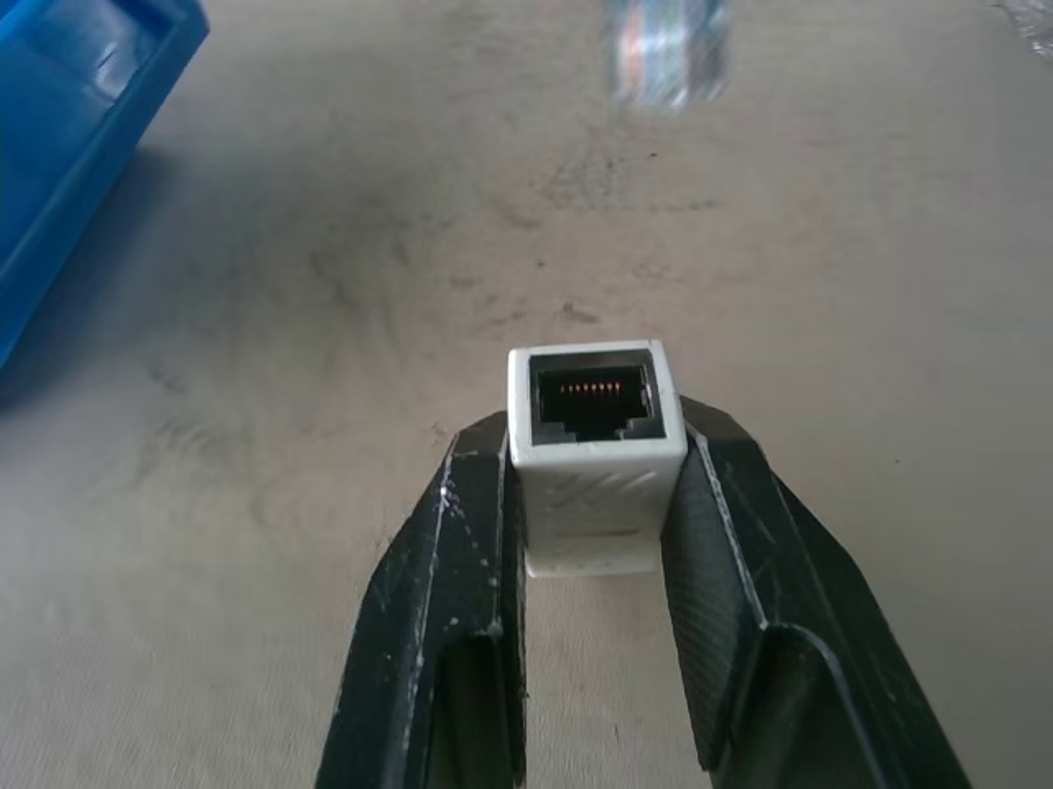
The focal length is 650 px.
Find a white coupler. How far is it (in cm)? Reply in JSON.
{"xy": [594, 444], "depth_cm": 8.1}
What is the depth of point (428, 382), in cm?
12.5
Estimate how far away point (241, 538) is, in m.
0.109
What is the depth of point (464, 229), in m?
0.153
